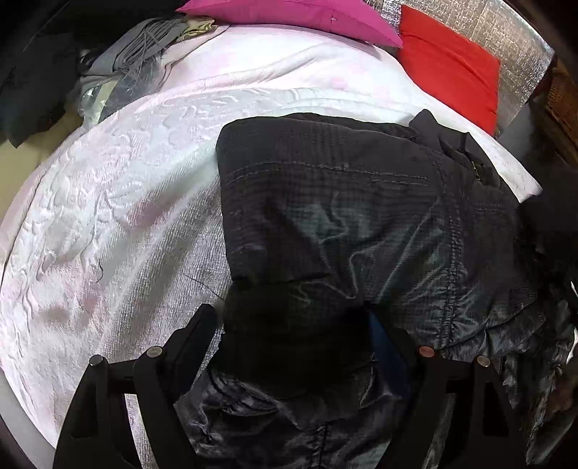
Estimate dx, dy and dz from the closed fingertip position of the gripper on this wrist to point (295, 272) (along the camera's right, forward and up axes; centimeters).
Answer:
(0.4, -2.4, 2.3)

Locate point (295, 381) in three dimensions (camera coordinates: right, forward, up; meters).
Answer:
(0.003, 0.090, -0.062)

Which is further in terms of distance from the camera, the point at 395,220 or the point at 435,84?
the point at 435,84

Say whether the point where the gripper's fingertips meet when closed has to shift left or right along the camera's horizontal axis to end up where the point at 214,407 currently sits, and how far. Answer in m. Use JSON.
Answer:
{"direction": "left", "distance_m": 0.037}

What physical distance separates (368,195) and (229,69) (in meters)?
0.283

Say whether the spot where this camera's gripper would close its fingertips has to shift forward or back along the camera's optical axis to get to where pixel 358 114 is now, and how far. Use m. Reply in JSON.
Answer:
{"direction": "forward", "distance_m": 0.104}

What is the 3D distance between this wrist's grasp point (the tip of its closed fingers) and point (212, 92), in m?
0.294

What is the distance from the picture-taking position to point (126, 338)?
9.8 centimetres

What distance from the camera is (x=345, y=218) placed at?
112mm

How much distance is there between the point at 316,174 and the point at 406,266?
0.232 feet

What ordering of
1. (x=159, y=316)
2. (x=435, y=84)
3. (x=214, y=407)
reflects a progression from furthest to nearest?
(x=435, y=84) > (x=159, y=316) > (x=214, y=407)

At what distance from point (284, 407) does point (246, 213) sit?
97 millimetres

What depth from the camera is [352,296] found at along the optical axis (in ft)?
0.350

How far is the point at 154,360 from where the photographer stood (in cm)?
6.1

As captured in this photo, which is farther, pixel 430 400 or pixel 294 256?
pixel 294 256

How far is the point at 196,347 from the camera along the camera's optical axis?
81 mm

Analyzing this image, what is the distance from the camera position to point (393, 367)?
7.1 cm

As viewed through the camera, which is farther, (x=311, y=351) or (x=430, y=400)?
(x=311, y=351)

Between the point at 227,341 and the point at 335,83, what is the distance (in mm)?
315

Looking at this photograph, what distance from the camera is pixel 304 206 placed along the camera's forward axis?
0.112 metres

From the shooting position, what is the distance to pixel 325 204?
112mm

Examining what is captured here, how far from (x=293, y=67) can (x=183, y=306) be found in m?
0.309

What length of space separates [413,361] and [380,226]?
7.2cm

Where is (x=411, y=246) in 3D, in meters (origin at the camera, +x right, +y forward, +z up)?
(0.069, 0.110, 0.001)

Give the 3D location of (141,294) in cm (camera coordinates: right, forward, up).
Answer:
(-8.5, 10.7, -2.7)

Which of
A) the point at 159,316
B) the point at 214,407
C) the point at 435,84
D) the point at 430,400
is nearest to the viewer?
the point at 430,400

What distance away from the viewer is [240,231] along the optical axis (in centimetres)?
10.9
